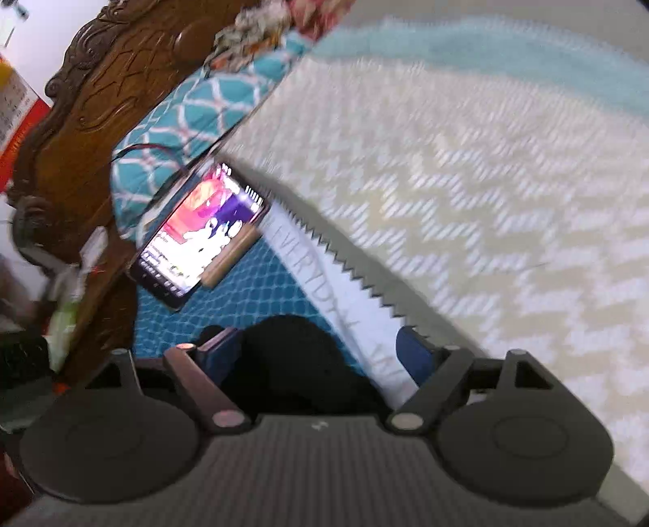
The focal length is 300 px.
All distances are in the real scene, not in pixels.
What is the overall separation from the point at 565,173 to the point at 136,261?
0.45m

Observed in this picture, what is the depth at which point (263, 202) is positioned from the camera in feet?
1.06

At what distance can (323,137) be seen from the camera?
42.4 centimetres

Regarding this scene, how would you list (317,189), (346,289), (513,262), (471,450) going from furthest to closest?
(317,189), (346,289), (513,262), (471,450)

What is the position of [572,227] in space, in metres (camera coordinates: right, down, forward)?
(0.205, -0.027, 0.180)

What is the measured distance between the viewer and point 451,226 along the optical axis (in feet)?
0.79

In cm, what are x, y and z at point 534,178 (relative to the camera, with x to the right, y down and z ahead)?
(19.7, -7.5, 21.9)

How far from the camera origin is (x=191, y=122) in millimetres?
578

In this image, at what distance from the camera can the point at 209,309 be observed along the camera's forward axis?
12.23 inches

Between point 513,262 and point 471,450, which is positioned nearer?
point 471,450

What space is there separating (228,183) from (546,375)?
31.7cm

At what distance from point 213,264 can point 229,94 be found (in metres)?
0.47

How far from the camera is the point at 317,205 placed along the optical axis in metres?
0.33

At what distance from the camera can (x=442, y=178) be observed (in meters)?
0.27

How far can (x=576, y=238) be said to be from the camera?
6.89 inches

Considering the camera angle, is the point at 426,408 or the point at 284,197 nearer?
the point at 426,408

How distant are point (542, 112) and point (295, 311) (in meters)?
0.35
